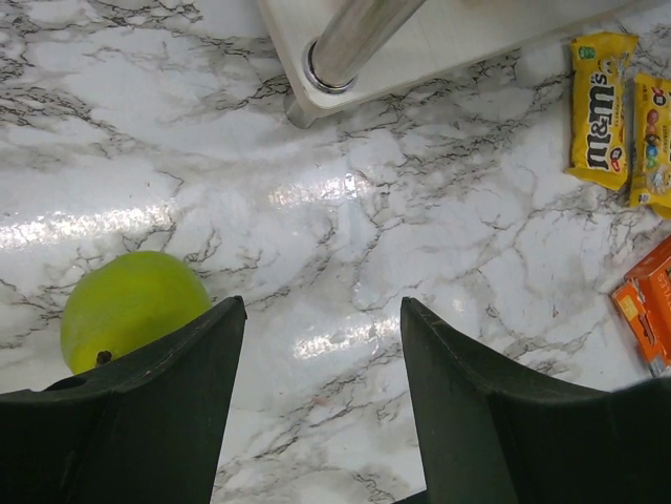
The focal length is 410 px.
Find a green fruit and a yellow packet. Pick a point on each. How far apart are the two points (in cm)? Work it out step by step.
Green fruit: pixel (145, 294), depth ~ 19.2 cm
Yellow packet: pixel (602, 55), depth ~ 34.9 cm
Offset across the image ~ 37.1 cm
Depth offset = 34.9 - 19.2 = 15.7 cm
Distance = sqrt(offset across the image**2 + depth offset**2) = sqrt(37.1**2 + 15.7**2) = 40.3 cm
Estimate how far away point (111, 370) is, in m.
0.084
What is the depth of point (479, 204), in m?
0.328
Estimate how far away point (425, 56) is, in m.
0.235
